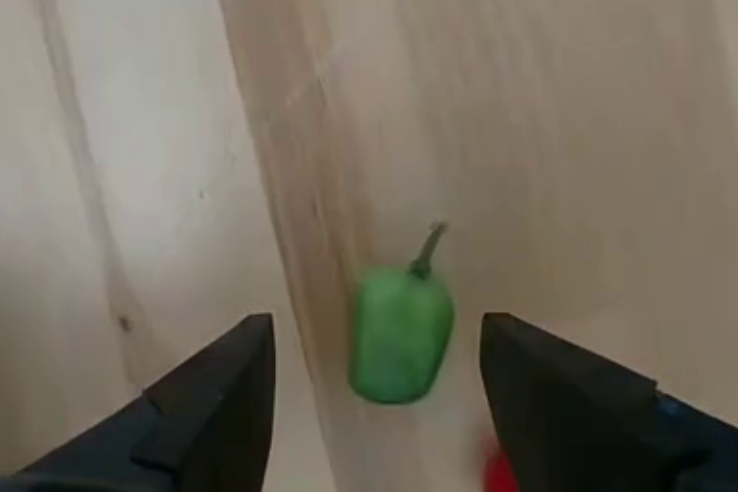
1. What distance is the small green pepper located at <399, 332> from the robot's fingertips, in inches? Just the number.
1.3
